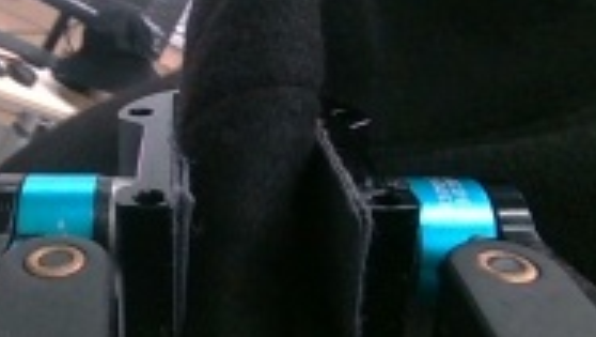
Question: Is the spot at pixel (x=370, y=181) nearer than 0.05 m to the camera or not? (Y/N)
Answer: N

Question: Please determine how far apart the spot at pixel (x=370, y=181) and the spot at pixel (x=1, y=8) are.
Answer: 2.511 m

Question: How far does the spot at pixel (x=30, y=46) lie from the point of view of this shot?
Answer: 1.796 m

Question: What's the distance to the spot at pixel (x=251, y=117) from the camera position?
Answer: 0.095 m

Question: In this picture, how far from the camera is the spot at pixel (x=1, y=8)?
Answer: 2.297 m

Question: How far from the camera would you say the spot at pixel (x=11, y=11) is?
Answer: 2.315 m

